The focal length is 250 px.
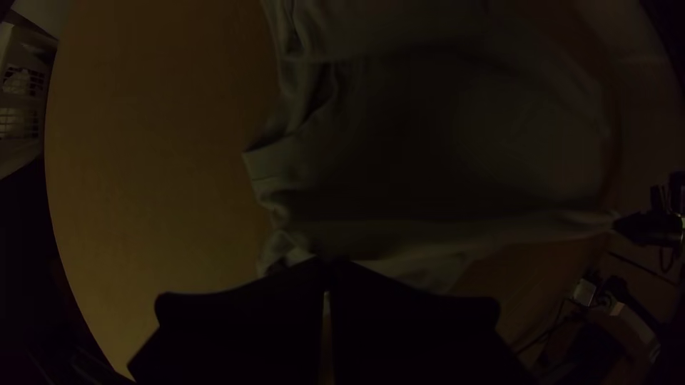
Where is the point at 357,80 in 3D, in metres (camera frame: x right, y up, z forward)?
(0.020, 0.074, 0.146)

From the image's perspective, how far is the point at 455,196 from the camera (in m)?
0.18

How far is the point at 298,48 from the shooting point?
134mm

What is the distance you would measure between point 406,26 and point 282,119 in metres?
0.11

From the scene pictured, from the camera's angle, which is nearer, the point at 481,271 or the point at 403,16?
the point at 403,16

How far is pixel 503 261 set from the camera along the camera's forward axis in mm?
220

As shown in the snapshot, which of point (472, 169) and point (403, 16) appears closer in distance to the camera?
point (403, 16)

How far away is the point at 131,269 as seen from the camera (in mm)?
176

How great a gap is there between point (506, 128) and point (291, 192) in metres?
0.19

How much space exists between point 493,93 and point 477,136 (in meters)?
0.05

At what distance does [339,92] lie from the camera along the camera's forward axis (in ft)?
0.48

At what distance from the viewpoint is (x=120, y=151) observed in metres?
0.16

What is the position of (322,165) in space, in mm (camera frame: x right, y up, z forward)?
(-3, 19, 157)

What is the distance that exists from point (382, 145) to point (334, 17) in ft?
0.30

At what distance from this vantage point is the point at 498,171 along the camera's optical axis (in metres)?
0.18

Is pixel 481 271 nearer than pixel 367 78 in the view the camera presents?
No

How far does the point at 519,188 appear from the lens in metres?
0.18

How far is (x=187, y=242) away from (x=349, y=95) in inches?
6.70

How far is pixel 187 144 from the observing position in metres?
0.17

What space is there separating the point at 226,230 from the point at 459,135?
0.649ft

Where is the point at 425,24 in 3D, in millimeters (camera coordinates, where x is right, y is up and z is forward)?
(77, 134, 148)
